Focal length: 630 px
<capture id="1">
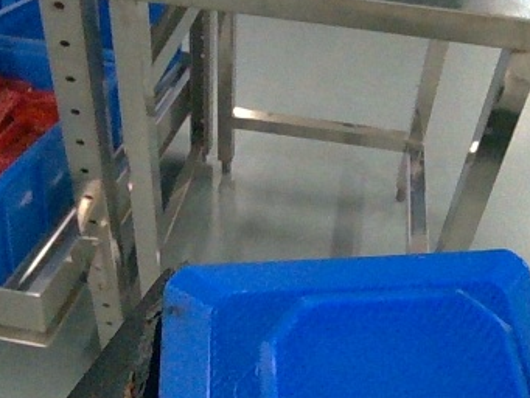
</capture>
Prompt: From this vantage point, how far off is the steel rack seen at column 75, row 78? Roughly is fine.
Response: Maybe 78 cm.

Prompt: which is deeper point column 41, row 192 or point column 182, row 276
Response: Point column 41, row 192 sits farther back.

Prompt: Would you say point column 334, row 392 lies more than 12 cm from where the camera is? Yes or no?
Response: no

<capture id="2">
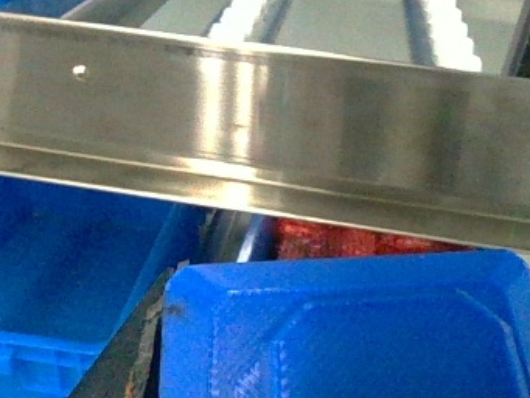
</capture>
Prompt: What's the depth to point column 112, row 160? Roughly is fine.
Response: 36 cm, roughly.

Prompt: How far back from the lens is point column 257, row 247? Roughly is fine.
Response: Close to 83 cm.

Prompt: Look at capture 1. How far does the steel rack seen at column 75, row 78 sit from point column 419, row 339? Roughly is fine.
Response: Estimated: 77 cm.

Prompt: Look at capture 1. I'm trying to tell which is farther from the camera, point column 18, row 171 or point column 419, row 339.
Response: Point column 18, row 171.

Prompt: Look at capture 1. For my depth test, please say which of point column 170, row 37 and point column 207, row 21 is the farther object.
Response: I'd go with point column 207, row 21.

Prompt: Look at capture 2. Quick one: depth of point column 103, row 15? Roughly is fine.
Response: The depth is 38 cm.

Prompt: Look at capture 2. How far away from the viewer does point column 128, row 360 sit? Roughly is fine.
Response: The depth is 7 cm.

